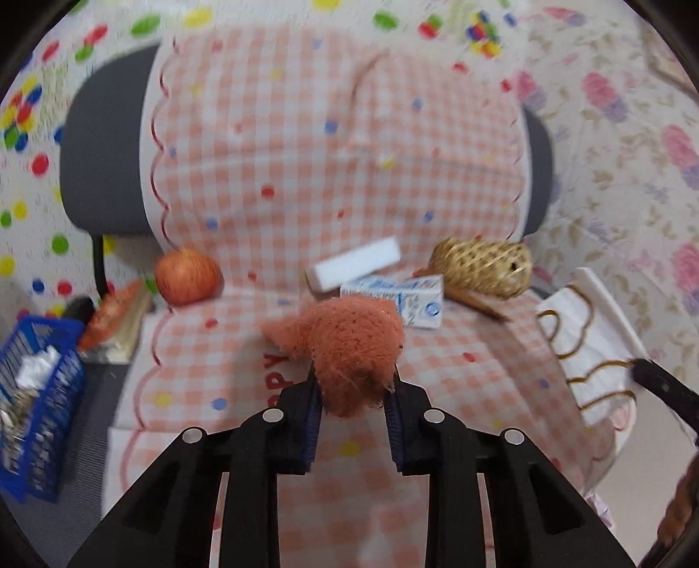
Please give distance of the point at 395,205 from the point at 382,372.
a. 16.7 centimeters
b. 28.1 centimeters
b
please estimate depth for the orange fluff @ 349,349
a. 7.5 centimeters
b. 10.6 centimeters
b
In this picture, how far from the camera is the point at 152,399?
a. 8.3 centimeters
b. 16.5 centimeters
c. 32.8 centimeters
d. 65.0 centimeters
b
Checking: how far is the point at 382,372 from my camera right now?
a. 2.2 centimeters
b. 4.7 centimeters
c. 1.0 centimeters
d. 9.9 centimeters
d
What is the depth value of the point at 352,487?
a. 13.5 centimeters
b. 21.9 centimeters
a
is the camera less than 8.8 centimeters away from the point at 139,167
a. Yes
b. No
b
